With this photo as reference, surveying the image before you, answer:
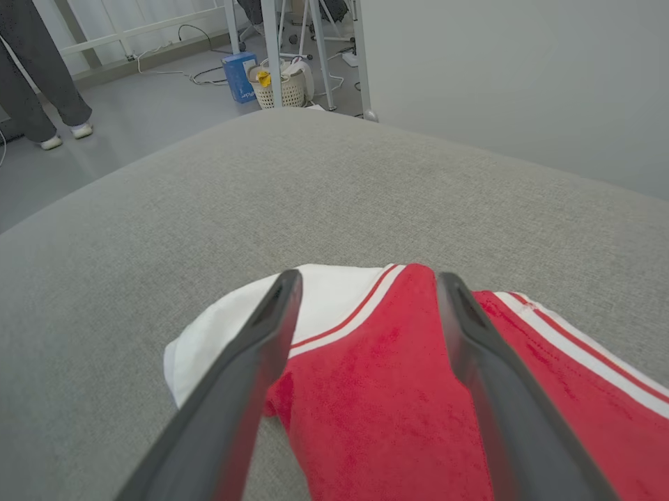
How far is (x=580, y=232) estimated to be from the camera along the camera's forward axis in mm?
223

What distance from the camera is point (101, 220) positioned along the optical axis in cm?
35.0

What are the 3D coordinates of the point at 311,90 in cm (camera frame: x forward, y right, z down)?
(144.4, -9.7, -67.6)

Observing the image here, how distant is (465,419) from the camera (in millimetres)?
149

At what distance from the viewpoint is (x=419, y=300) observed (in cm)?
19.4

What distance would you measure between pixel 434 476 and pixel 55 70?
71.00 inches

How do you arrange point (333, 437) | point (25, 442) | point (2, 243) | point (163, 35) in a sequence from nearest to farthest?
point (333, 437) → point (25, 442) → point (2, 243) → point (163, 35)

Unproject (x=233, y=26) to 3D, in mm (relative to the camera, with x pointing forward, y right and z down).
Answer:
(1548, -452, -1009)

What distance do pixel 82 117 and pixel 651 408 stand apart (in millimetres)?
1929

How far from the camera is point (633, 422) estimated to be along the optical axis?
130 mm

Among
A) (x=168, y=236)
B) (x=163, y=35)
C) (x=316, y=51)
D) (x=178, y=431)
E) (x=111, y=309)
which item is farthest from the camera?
(x=163, y=35)

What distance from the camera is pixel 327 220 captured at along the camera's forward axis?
276 millimetres

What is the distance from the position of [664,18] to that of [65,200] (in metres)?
0.68

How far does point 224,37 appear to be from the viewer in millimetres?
2527

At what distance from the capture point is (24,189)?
1.26 m

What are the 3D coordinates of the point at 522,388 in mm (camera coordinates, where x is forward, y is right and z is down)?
(65, 37, 27)

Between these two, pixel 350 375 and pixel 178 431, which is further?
pixel 350 375

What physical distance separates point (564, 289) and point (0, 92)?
74.60 inches

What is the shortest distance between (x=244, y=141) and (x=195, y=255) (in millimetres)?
207

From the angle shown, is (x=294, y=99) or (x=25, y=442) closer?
(x=25, y=442)

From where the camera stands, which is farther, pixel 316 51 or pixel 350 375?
pixel 316 51

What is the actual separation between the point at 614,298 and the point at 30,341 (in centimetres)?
38.4

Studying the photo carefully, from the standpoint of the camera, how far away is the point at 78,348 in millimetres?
237
